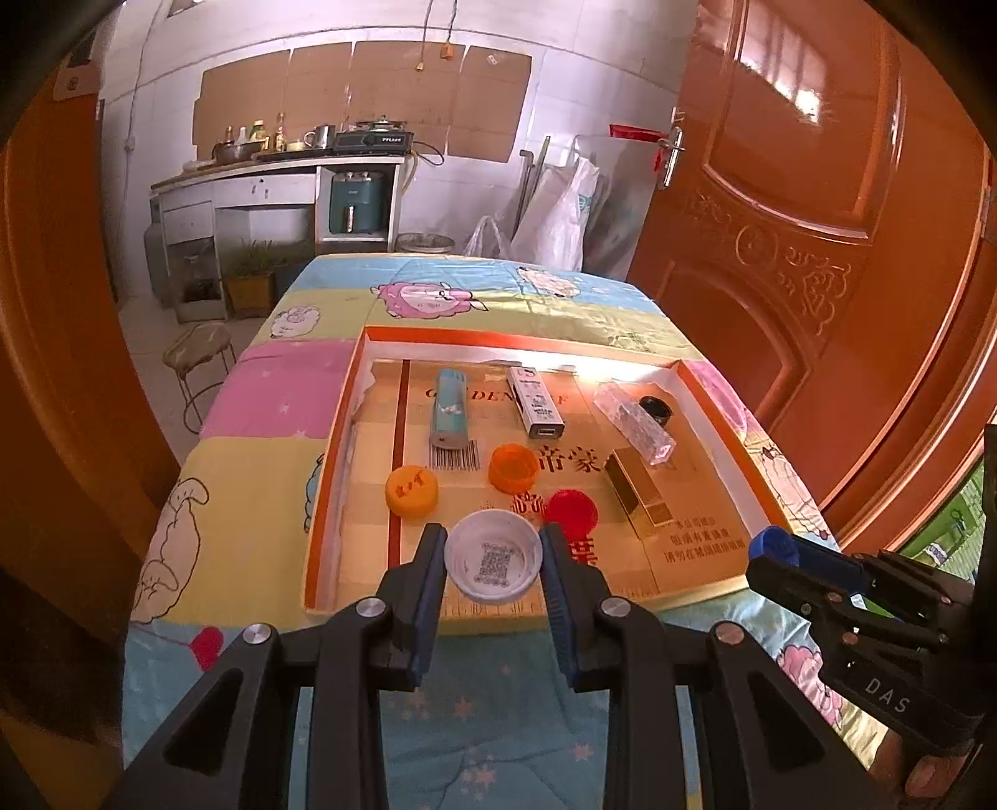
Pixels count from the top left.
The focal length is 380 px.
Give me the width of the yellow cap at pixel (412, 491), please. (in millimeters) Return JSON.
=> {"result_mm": 30}
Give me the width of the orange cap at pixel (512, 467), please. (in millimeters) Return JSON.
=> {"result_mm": 30}
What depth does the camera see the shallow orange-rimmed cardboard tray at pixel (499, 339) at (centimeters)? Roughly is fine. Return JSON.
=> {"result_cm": 31}
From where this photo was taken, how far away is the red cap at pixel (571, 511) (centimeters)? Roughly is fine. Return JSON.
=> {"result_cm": 22}
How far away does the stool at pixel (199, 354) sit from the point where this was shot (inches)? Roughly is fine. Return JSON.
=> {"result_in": 34}
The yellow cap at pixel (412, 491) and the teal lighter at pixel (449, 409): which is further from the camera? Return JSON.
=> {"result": "teal lighter"}
